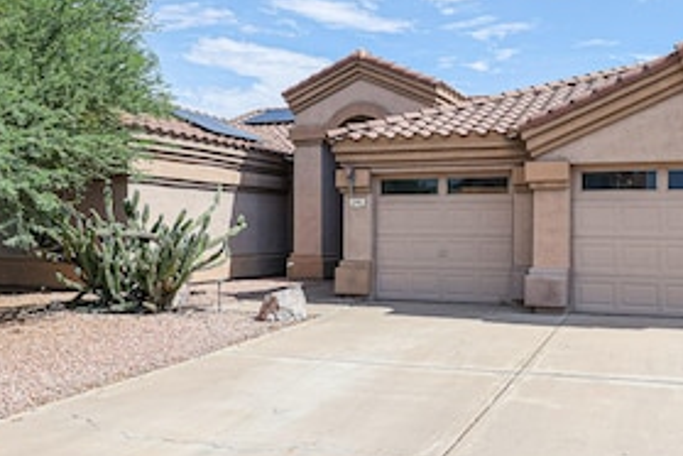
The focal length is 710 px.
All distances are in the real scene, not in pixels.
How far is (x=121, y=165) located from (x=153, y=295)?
2660 millimetres

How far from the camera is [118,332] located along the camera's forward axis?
10.6 metres

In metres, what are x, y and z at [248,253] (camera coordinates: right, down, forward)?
(-2.22, 0.66, 18.91)

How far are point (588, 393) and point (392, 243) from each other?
7623 millimetres

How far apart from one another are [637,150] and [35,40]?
9156 millimetres

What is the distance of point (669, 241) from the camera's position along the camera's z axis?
1097cm

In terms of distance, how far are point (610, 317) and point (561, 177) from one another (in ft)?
8.11

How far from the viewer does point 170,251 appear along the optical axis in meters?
12.2

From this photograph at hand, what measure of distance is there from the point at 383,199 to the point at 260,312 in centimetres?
384

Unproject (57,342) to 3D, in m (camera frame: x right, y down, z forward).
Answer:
(-3.53, 1.47, 9.98)

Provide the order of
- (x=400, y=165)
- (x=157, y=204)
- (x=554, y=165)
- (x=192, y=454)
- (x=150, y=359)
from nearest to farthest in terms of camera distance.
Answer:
1. (x=192, y=454)
2. (x=150, y=359)
3. (x=554, y=165)
4. (x=400, y=165)
5. (x=157, y=204)

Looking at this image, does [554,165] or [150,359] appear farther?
[554,165]

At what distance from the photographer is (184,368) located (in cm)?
831

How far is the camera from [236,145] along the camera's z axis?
1854 cm

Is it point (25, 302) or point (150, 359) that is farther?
point (25, 302)

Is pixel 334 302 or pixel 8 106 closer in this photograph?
pixel 8 106

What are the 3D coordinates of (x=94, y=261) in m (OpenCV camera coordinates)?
(-3.96, 0.55, 12.77)

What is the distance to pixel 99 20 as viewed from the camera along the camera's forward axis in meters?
12.1

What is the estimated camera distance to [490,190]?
13.0m

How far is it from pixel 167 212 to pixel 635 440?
13002 mm

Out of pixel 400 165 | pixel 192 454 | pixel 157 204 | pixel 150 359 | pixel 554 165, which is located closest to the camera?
pixel 192 454

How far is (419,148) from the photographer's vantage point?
526 inches

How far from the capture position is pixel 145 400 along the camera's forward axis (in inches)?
277
